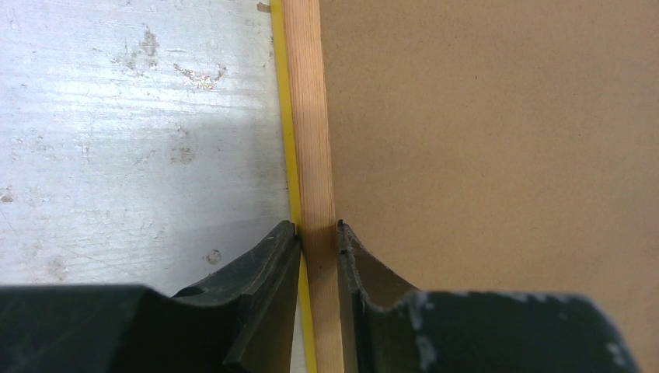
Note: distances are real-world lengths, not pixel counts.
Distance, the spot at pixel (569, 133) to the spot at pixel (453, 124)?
~8.5 centimetres.
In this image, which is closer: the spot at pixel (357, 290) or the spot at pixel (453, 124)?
The spot at pixel (357, 290).
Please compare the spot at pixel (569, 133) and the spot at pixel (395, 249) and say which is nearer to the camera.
The spot at pixel (395, 249).
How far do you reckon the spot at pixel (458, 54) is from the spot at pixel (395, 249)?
~10.1 centimetres.
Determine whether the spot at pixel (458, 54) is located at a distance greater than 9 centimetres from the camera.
Yes.
